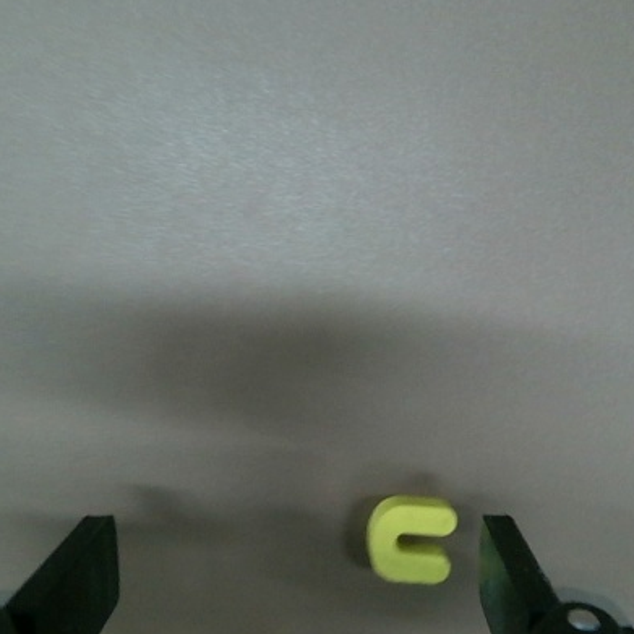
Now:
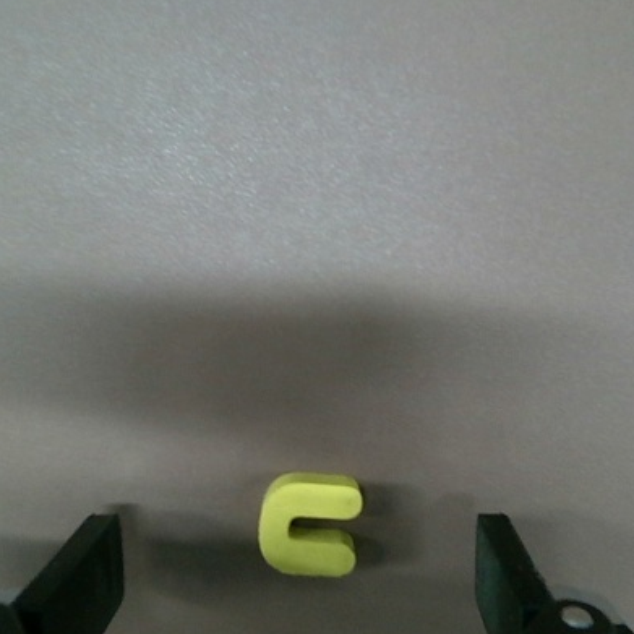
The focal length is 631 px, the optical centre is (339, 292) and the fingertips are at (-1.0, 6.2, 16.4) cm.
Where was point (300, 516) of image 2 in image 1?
[406, 533]
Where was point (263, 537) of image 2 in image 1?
[373, 550]
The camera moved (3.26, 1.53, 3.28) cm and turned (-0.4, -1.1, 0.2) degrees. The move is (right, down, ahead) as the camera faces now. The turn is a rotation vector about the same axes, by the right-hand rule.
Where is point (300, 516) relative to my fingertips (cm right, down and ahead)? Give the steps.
Same point in image 1: (406, 533)
Lens distortion: small
With the camera's turn undone = (406, 533) rotated by (0.4, 1.1, -0.2) degrees = (419, 528)
Disparity in x = 419 − 300 = 119 px
Pixels from centre = 419 − 339 = 80 px
Depth = (focal length × move right − pixels from centre × move ahead) ÷ disparity = (631 × 3.26 − 80 × 3.28) ÷ 119 = (2057.06 − 262.4) ÷ 119 = 1794.66 ÷ 119 = 15.1 cm
Right of the camera = (x − centre x) × depth ÷ focal length = (300 − 339) × 15.1 ÷ 631 = -0.9 cm
Down from the camera = (y − centre y) × depth ÷ focal length = (516 − 292) × 15.1 ÷ 631 = 5.4 cm
From the fingertips = (right, down, depth) − fingertips = (-0.9, 5.4, 15.1) − (-1.0, 6.2, 16.4) = (0.1, -0.8, -1.3) cm
Between the fingers? yes
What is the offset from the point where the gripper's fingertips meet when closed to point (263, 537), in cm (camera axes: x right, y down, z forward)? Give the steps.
Same point in image 1: (373, 550)
Lens distortion: small
With the camera's turn undone = (373, 550) rotated by (0.4, 1.1, -0.2) degrees = (386, 545)
Disparity in x = 386 − 263 = 123 px
Pixels from centre = 386 − 339 = 47 px
Depth = (focal length × move right − pixels from centre × move ahead) ÷ disparity = (631 × 3.26 − 47 × 3.28) ÷ 123 = (2057.06 − 154.16) ÷ 123 = 1902.9 ÷ 123 = 15.5 cm
Right of the camera = (x − centre x) × depth ÷ focal length = (263 − 339) × 15.5 ÷ 631 = -1.9 cm
Down from the camera = (y − centre y) × depth ÷ focal length = (537 − 292) × 15.5 ÷ 631 = 6.0 cm
From the fingertips = (right, down, depth) − fingertips = (-1.9, 6.0, 15.5) − (-1.0, 6.2, 16.4) = (-0.9, -0.2, -0.9) cm
Between the fingers? yes
